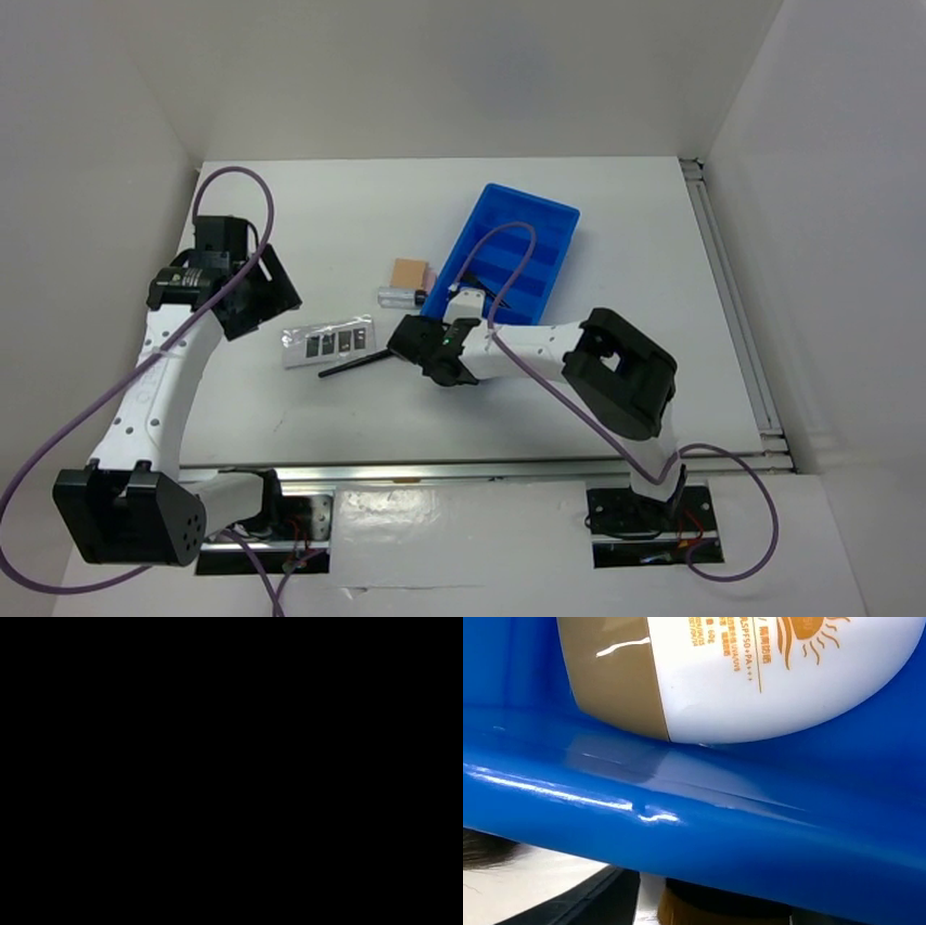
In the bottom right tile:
gripper pushed 1 centimeter where it points... still short of the white oval compact located at (741, 645)? (Y/N)
Y
Is the robot's tool lined up with the white oval compact located at (741, 645), allowing 4 centimeters of error? (Y/N)
N
